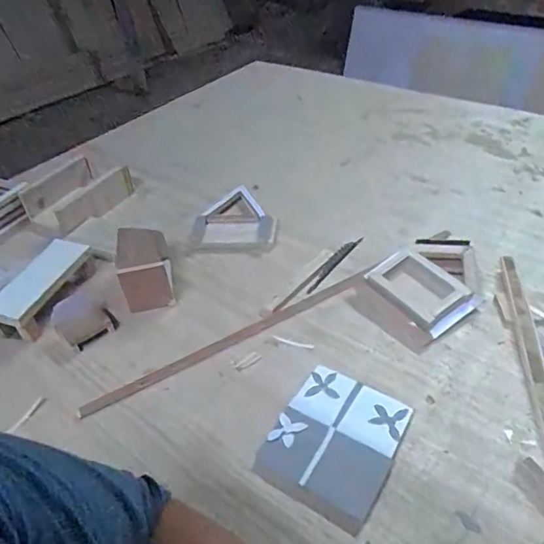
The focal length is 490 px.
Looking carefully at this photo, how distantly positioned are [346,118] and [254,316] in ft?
2.515

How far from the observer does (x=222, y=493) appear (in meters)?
0.509

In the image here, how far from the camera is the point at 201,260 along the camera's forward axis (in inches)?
31.11

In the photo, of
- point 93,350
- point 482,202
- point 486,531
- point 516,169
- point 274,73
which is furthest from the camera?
point 274,73

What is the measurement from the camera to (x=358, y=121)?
124.7 cm

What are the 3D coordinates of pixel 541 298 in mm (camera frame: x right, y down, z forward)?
(366, 36, 668)

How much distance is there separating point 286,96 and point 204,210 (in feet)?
2.012

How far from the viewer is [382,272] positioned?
2.302 ft

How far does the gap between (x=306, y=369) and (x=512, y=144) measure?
724mm

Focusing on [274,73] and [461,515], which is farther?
[274,73]

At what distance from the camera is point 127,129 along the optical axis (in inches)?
48.12

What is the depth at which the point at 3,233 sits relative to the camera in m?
0.796

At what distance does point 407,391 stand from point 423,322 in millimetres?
104

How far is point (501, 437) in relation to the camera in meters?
0.530

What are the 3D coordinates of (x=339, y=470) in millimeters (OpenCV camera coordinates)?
(69, 203, 503)

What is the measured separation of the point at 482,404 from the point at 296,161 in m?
1.012

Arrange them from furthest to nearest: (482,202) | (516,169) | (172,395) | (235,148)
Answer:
(235,148) > (516,169) > (482,202) > (172,395)

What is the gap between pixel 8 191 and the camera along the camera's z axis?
31.07 inches

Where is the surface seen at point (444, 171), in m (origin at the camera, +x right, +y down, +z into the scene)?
(0.329, -0.192, 0.939)

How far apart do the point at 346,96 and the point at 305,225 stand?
54.4 centimetres

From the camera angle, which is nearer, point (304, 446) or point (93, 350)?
point (304, 446)

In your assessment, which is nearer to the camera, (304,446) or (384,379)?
(304,446)

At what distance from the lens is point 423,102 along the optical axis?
3.776 feet
